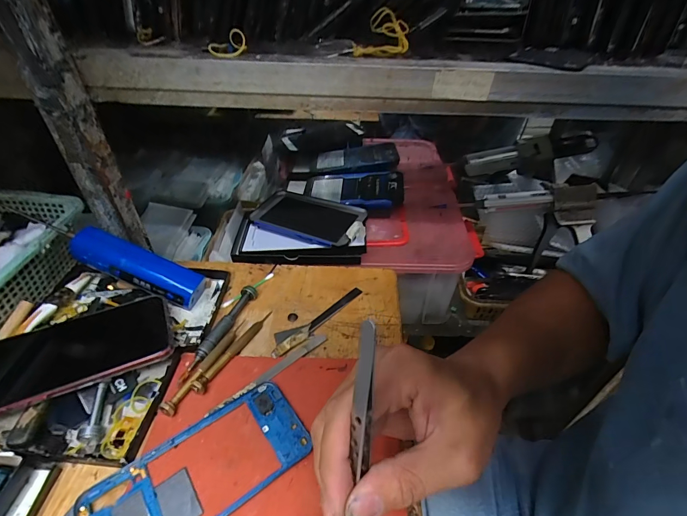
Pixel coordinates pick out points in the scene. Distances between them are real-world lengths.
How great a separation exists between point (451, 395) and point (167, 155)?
0.806 meters

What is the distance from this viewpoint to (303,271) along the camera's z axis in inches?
17.41

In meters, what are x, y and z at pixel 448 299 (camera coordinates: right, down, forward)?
(0.163, 0.064, 0.564)

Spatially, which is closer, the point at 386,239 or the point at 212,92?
the point at 212,92

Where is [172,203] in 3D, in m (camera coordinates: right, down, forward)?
(-0.308, -0.098, 0.656)

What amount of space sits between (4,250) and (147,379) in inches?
8.06

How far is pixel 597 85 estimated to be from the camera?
0.979 feet

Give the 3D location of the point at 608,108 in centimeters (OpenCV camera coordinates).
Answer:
(22.9, -12.9, 31.3)

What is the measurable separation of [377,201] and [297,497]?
38.8 centimetres

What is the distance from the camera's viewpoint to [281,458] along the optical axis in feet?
0.921

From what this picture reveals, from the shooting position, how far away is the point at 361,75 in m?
0.301

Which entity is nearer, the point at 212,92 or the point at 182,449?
the point at 182,449

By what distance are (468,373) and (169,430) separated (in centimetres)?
24.1

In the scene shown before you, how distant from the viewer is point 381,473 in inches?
6.96

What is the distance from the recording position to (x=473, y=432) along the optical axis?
192 mm

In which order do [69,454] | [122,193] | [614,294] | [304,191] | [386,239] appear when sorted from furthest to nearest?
[304,191] → [386,239] → [122,193] → [614,294] → [69,454]

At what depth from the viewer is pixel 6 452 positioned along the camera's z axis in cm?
26.0

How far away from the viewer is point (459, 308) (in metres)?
0.616

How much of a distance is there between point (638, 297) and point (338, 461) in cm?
26.8

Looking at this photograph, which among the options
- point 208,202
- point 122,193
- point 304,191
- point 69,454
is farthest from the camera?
point 208,202

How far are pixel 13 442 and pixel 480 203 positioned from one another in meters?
0.586

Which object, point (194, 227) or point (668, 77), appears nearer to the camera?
point (668, 77)

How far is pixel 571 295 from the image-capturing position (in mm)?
334
